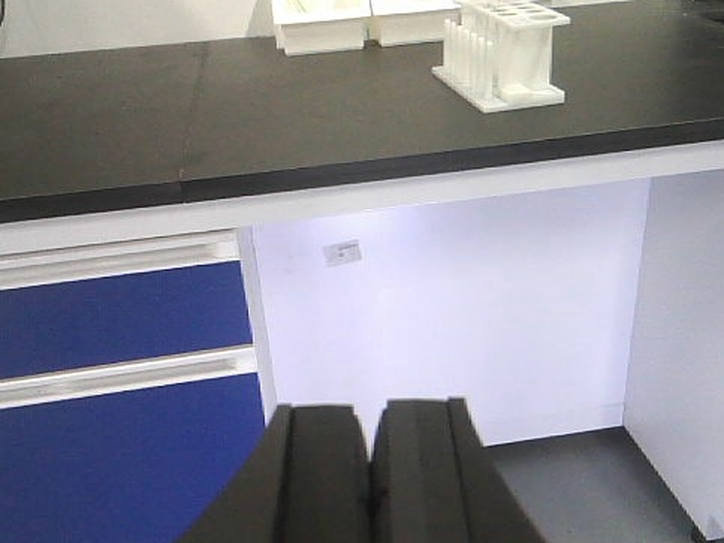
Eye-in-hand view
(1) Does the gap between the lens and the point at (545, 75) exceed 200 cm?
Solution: No
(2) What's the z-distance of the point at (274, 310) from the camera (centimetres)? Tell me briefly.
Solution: 123.7 cm, roughly.
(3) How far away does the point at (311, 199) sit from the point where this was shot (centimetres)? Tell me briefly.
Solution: Approximately 74.8 cm.
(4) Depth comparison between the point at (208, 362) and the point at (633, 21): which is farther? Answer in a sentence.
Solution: That would be the point at (633, 21).
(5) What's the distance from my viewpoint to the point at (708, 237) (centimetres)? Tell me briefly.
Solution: Around 107.6 cm.
